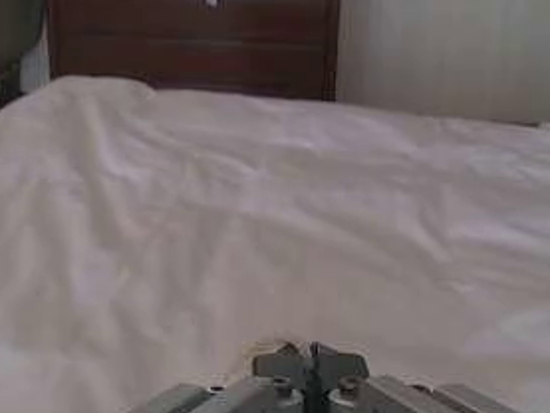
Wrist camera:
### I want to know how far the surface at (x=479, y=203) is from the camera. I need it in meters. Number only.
1.122

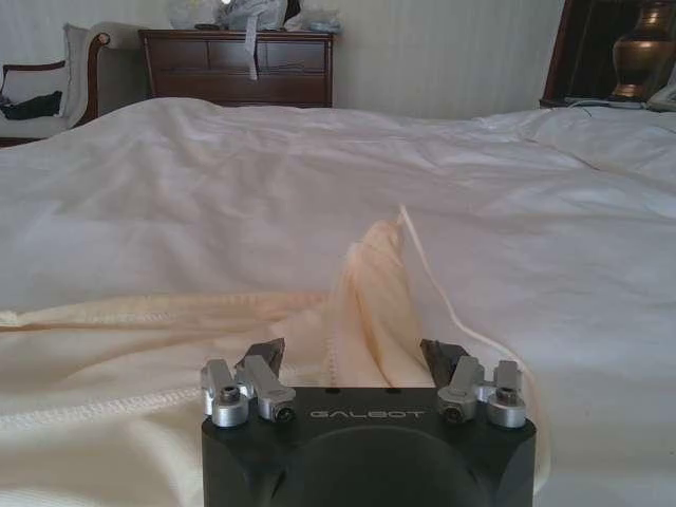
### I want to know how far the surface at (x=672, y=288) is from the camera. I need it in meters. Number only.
0.327

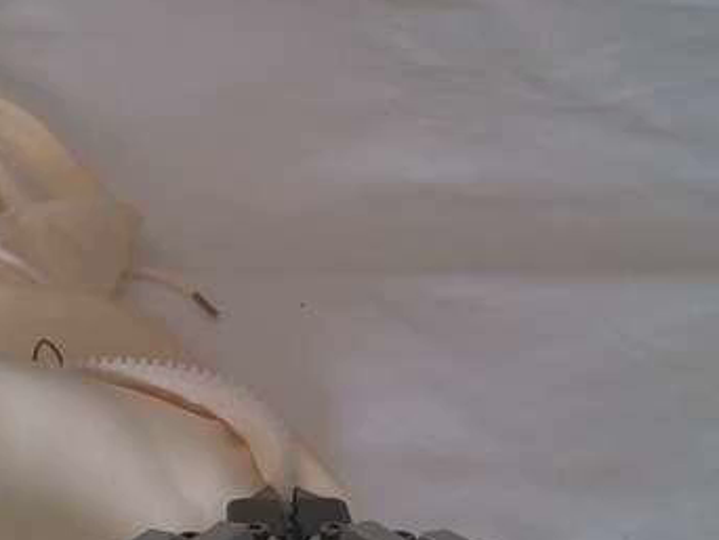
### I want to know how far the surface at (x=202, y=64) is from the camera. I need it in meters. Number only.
0.473

